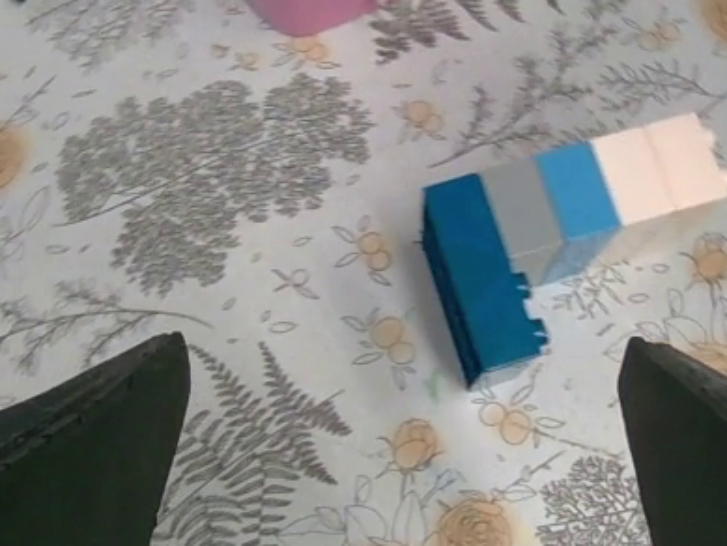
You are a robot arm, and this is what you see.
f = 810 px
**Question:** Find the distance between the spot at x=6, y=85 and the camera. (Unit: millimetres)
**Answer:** 353 millimetres.

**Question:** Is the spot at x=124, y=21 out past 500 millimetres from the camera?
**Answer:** Nope.

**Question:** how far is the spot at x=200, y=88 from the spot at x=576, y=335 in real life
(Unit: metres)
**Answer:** 0.188 metres.

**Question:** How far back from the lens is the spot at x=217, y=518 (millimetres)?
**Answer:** 303 millimetres.

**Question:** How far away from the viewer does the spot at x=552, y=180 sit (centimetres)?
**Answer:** 26.1 centimetres.

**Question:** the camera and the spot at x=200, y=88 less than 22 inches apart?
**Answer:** Yep.

